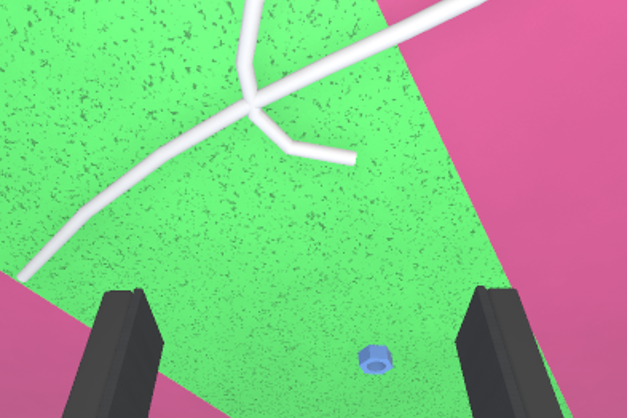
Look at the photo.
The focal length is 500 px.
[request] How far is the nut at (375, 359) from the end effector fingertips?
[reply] 21.0 cm
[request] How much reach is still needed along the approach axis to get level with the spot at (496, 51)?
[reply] 10.9 cm
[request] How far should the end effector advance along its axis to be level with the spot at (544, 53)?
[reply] 10.8 cm
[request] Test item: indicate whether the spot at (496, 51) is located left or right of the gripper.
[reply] Right
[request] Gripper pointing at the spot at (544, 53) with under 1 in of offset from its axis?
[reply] No
